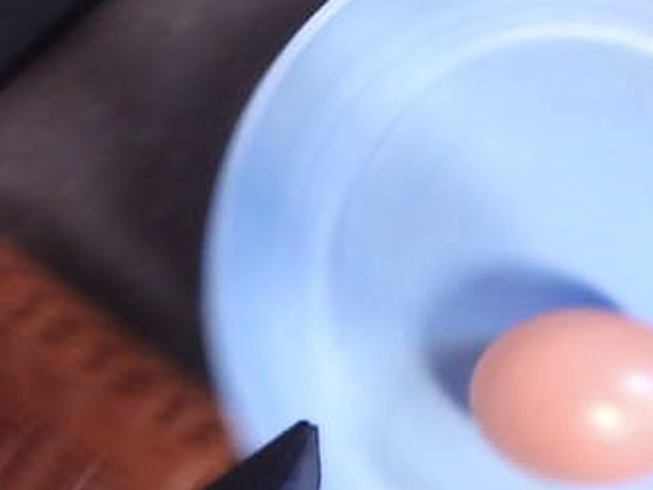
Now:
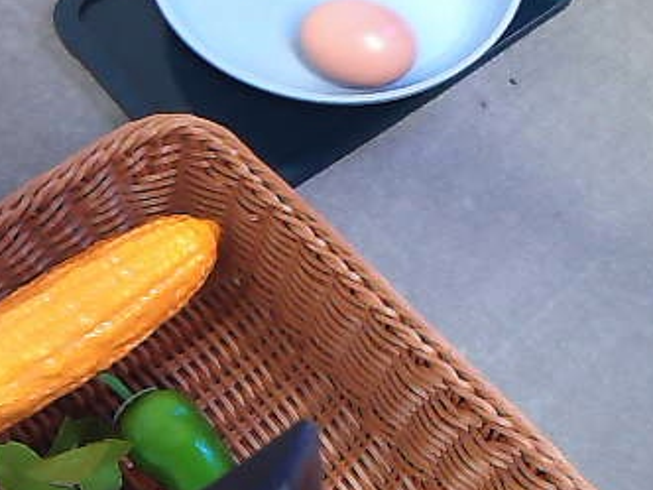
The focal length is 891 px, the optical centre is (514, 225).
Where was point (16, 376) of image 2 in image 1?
out of view
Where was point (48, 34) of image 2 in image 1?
out of view
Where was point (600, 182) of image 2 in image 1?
hidden
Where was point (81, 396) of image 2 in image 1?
out of view
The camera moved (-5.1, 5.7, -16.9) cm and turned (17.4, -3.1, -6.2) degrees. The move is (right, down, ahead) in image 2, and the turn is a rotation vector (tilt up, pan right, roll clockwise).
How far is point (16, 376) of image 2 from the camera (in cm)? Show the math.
Same point in image 1: out of view, so can't triangulate
Depth by eye ≈ 34.7 cm
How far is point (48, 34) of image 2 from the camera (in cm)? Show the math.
Same point in image 1: out of view, so can't triangulate
Depth by eye ≈ 48.1 cm
